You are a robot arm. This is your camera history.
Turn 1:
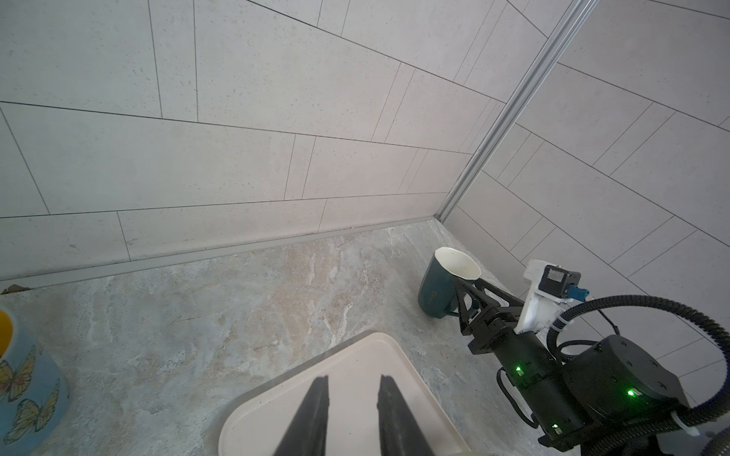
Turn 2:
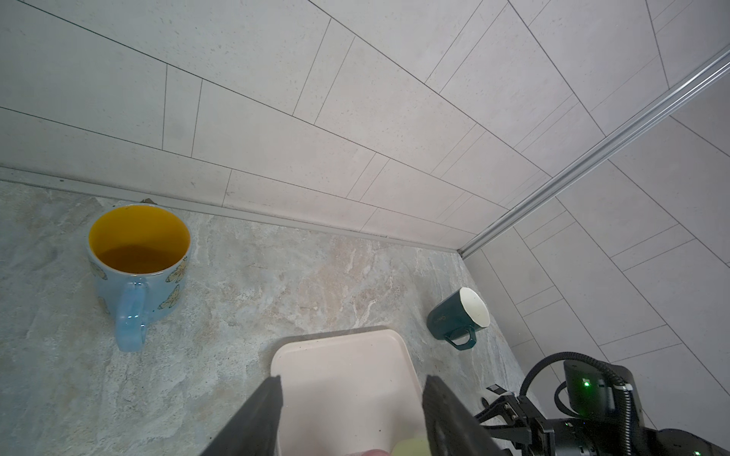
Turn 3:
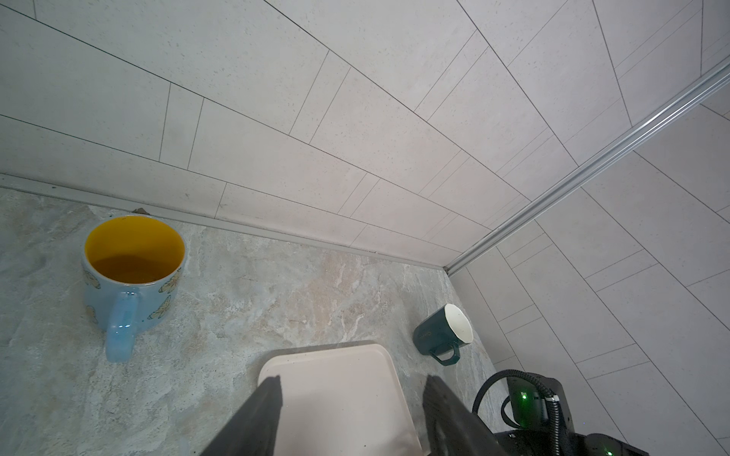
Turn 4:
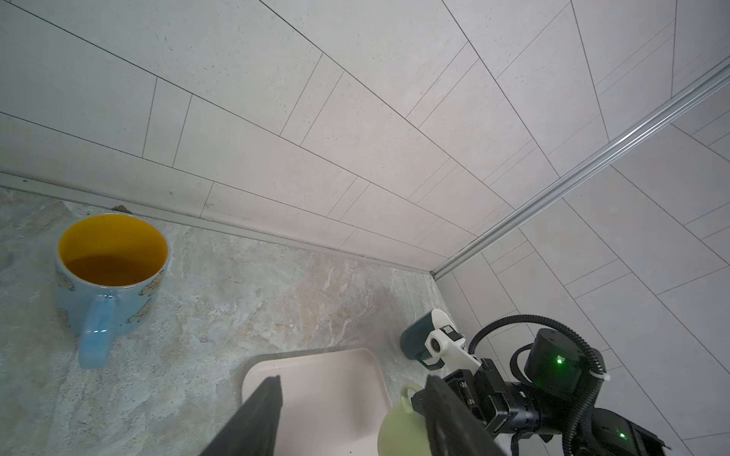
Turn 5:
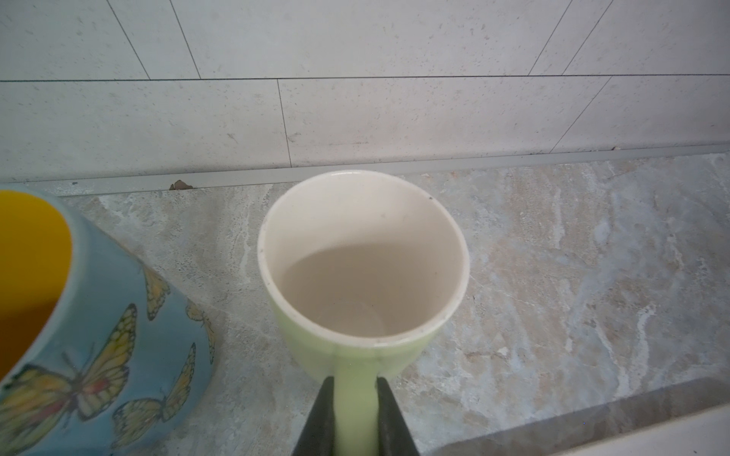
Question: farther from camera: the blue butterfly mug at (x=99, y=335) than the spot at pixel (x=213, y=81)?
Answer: No.

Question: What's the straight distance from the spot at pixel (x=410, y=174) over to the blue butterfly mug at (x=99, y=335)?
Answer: About 0.25 m.

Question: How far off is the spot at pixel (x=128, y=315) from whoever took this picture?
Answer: About 0.10 m.

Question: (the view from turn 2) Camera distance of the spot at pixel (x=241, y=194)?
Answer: About 0.49 m.

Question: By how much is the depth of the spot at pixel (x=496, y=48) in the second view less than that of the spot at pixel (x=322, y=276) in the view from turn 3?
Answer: 0.15 m.

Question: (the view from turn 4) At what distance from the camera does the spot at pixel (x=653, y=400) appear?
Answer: About 0.56 m.

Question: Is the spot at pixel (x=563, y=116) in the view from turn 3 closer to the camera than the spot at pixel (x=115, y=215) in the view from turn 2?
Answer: No.

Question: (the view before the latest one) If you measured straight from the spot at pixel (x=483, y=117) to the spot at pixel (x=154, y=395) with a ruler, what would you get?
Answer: About 0.66 m.

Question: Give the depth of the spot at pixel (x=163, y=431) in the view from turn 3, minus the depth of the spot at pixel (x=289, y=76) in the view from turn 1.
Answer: -0.07 m.

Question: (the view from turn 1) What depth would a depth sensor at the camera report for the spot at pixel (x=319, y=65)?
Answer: About 0.36 m.

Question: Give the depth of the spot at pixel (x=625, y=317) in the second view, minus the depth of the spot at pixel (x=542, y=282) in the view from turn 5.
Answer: 0.39 m.

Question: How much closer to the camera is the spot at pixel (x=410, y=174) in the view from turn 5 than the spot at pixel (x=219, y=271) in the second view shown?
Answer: 0.13 m.

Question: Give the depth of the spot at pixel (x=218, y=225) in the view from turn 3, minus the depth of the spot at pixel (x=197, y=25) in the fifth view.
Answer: 0.30 m.

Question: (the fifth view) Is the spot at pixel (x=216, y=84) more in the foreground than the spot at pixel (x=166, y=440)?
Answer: No.

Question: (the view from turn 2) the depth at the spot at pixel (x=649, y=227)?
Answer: About 0.59 m.

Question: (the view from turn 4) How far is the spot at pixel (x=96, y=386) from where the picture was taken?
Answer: About 0.27 m.

